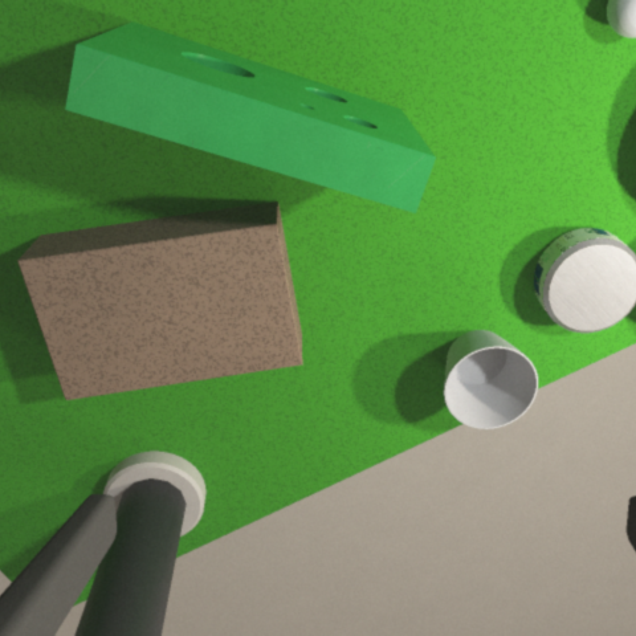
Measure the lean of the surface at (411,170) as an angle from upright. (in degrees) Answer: 90
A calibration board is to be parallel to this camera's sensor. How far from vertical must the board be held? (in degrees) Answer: 65
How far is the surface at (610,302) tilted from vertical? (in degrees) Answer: 90
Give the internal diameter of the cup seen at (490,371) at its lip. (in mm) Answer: 76
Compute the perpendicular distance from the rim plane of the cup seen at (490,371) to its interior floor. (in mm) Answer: 54
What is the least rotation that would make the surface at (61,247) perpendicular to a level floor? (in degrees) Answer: 0
